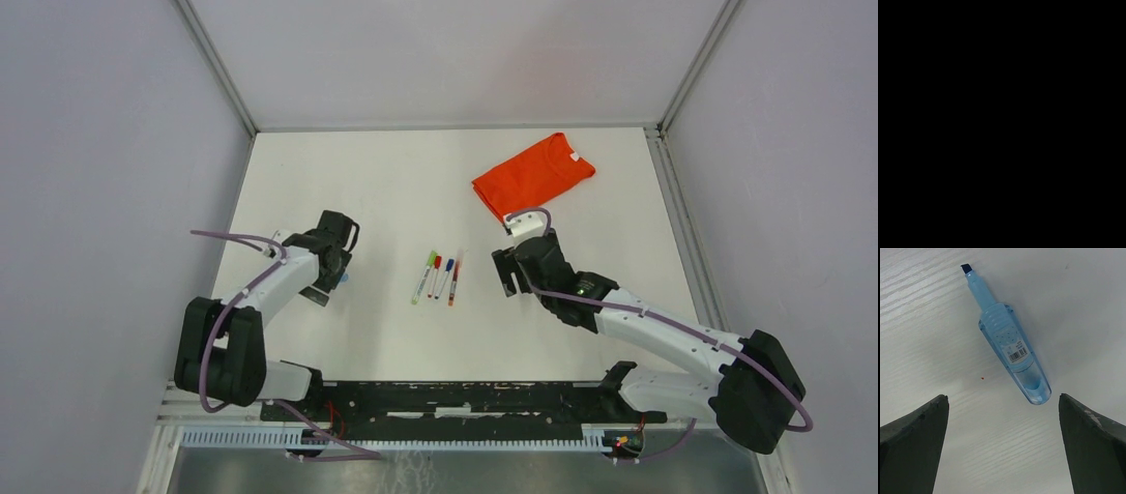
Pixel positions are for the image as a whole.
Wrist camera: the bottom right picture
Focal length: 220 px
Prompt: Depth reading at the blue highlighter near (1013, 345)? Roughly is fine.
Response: Approximately 16 cm.

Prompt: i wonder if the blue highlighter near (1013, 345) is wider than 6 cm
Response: No.

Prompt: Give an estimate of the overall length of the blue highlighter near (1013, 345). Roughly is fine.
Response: Approximately 11 cm.

